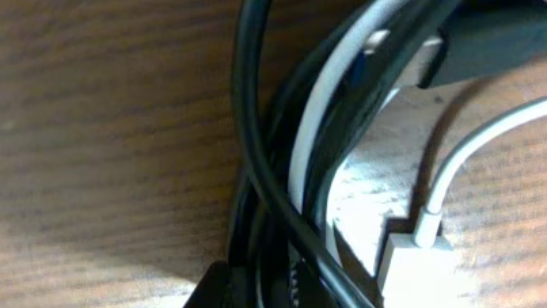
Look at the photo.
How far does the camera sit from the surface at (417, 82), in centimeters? about 8.3 centimeters
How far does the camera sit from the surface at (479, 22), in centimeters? about 7.3 centimeters
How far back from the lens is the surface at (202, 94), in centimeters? about 8.3 centimeters
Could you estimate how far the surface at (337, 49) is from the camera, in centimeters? about 7.7 centimeters
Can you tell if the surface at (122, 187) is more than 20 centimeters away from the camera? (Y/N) N
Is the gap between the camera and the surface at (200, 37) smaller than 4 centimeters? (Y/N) N
